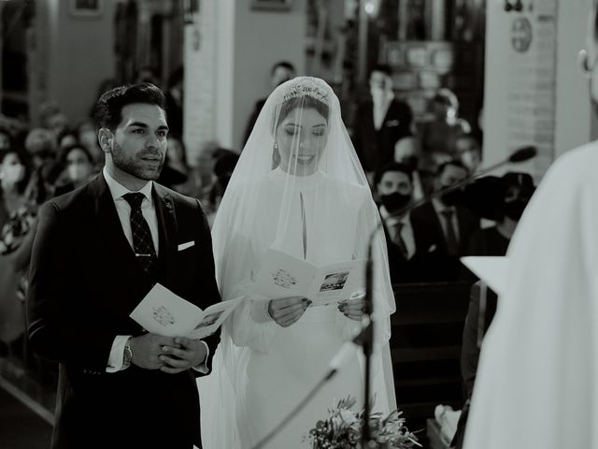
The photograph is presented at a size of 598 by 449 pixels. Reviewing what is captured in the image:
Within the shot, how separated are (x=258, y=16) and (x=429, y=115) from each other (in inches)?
282

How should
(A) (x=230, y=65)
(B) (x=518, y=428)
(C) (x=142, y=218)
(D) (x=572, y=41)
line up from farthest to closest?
(A) (x=230, y=65) → (D) (x=572, y=41) → (C) (x=142, y=218) → (B) (x=518, y=428)

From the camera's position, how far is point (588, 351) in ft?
6.09

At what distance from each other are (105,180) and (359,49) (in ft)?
61.1

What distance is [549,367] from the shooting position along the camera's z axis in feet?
6.01

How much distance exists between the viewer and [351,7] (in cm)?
2473

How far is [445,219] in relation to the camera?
9.02 metres

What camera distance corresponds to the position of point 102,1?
825 inches

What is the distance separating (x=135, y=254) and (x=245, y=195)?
0.76 m

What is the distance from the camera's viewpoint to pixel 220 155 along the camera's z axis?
9055 mm

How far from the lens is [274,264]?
4094mm

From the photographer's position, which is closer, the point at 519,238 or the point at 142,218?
the point at 519,238

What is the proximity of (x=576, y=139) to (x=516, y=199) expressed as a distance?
1.78 m

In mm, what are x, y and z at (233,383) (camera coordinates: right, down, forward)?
(-256, 616, 4516)

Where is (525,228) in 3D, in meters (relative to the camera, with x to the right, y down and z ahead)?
(0.37, 0.01, 1.90)

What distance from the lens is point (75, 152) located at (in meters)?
10.3

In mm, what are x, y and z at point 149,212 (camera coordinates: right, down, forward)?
(-517, -40, 4004)

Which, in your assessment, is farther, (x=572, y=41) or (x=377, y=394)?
(x=572, y=41)

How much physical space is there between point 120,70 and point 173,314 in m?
20.9

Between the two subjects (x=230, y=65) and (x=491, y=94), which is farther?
(x=230, y=65)

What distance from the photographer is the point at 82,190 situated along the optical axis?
3959 millimetres

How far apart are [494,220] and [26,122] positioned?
687 inches

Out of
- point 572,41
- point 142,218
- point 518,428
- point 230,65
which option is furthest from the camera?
point 230,65
